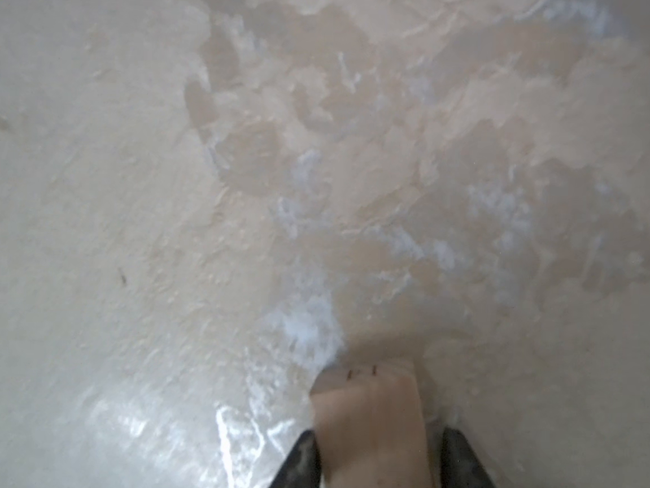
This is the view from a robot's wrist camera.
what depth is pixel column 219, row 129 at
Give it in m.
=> It's about 0.105 m away.
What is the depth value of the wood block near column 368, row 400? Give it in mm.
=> About 85 mm from the camera.
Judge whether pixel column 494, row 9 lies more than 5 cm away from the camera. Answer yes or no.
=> Yes.
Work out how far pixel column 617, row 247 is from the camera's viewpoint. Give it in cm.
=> About 8.7 cm from the camera.
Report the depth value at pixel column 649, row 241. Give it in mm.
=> Pixel column 649, row 241 sits about 86 mm away.
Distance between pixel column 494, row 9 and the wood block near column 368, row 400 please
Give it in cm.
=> It's about 9.4 cm.
